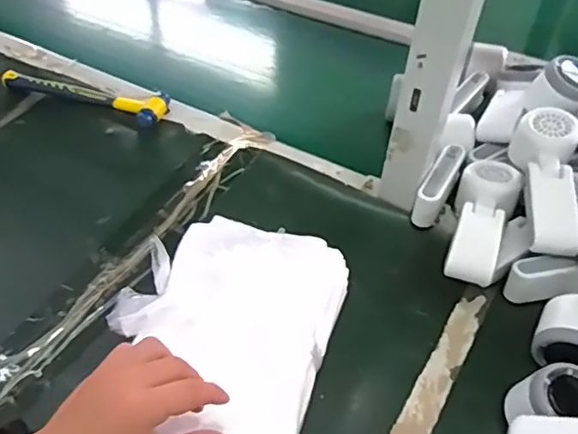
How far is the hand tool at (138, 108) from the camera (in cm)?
75.7
